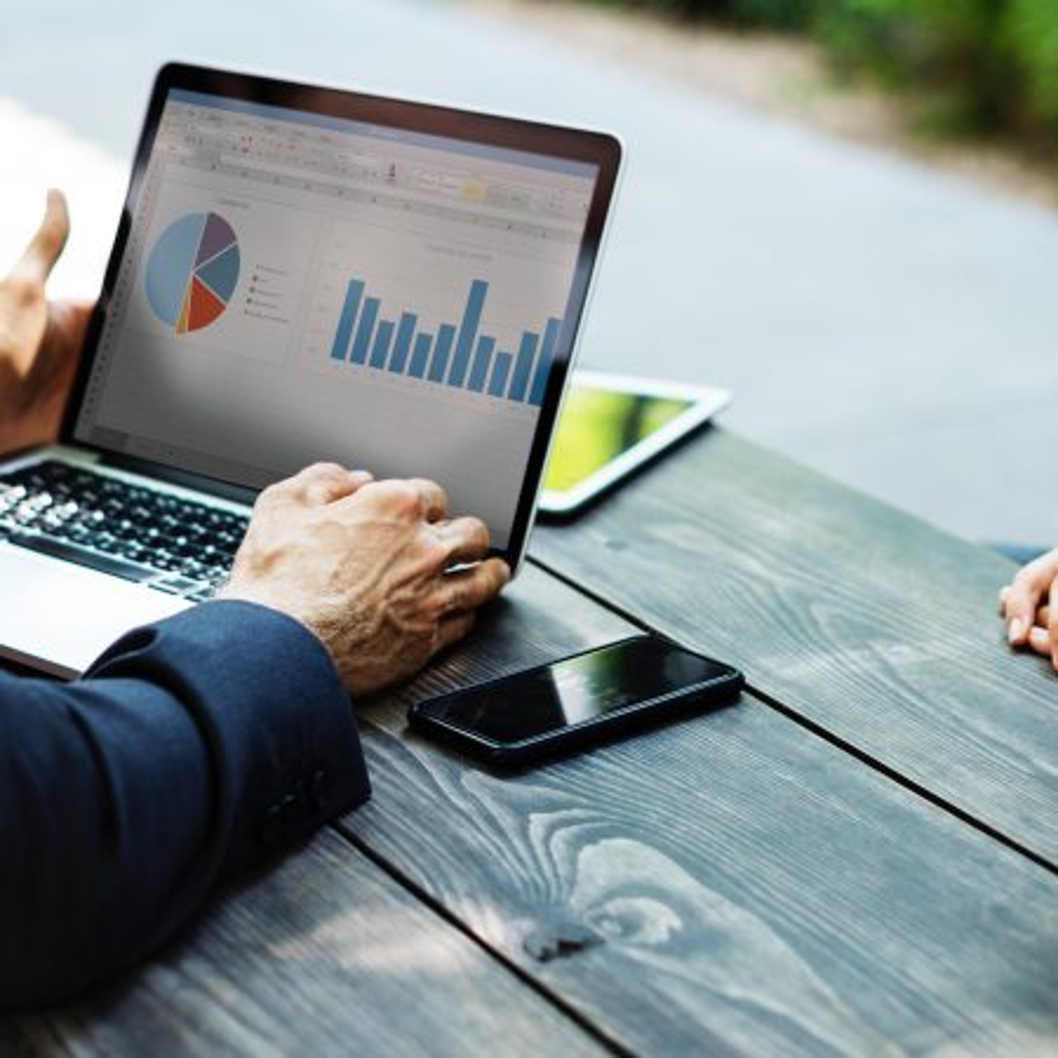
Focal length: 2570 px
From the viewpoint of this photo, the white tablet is 1.49 meters away.
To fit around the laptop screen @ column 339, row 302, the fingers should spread 0.24 meters.
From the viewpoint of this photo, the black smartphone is 1.19 meters away.
